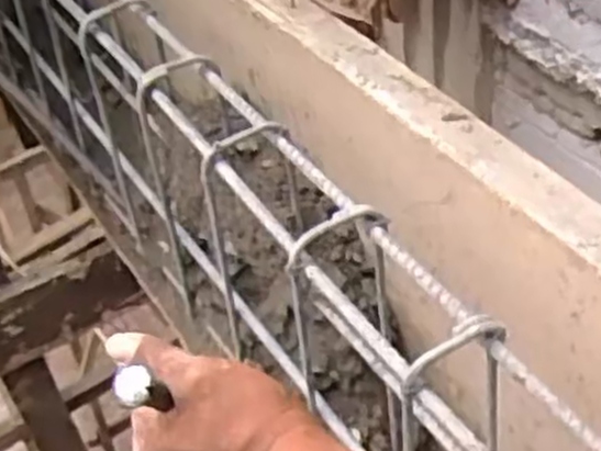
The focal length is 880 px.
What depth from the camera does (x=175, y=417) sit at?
446mm

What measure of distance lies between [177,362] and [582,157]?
172.7cm

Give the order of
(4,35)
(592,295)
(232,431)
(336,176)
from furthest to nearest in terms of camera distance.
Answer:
(4,35) > (336,176) > (592,295) > (232,431)

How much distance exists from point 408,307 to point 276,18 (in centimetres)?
31.1

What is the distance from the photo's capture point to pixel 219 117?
3.113 feet

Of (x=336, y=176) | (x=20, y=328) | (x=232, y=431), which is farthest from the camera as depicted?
(x=20, y=328)

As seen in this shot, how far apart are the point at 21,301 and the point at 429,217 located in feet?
2.15

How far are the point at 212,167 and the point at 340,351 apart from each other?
0.25 metres

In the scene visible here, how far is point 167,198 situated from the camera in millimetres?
1039

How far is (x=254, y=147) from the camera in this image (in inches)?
35.42

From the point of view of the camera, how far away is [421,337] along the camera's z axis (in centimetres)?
85.7

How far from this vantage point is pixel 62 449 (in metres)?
1.46

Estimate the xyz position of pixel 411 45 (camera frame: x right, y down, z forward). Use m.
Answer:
(0.287, -0.465, 2.248)

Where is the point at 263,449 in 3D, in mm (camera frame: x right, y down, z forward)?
(-18, 108, 430)

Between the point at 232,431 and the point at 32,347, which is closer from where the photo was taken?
the point at 232,431

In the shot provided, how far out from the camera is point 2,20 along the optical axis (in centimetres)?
134.1

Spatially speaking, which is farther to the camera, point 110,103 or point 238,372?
point 110,103

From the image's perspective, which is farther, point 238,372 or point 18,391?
point 18,391

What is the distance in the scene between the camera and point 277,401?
44.3 cm

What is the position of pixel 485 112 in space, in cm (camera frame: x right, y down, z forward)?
(47.4, -29.1, 224.0)

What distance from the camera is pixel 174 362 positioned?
447mm

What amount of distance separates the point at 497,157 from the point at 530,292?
10.8 centimetres

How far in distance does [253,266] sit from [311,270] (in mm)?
259
